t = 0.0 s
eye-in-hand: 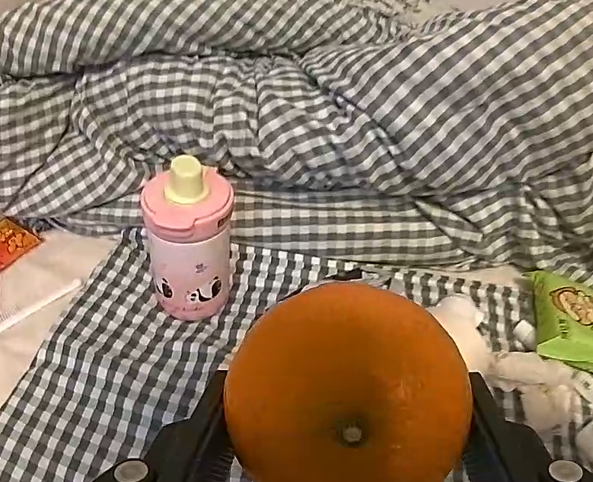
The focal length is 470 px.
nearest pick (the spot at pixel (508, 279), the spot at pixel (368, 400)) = spot at pixel (368, 400)
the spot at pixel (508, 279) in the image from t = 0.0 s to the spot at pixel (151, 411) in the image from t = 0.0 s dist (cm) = 41.0
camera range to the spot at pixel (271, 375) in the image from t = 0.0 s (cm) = 8.7
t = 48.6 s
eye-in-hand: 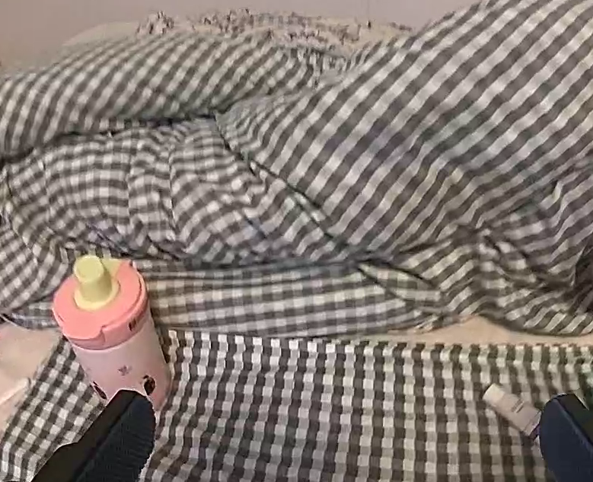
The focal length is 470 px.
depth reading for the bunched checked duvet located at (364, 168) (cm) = 37.3
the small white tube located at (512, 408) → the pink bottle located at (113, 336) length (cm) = 34.1
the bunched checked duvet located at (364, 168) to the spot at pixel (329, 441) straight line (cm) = 23.0
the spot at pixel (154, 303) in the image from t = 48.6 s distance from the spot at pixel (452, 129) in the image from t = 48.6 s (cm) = 32.9
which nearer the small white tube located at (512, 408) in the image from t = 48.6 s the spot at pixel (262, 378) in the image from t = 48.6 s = small white tube located at (512, 408) in the image from t = 48.6 s
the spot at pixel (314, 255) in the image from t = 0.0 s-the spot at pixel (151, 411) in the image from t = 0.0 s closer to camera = spot at pixel (151, 411) in the image from t = 0.0 s
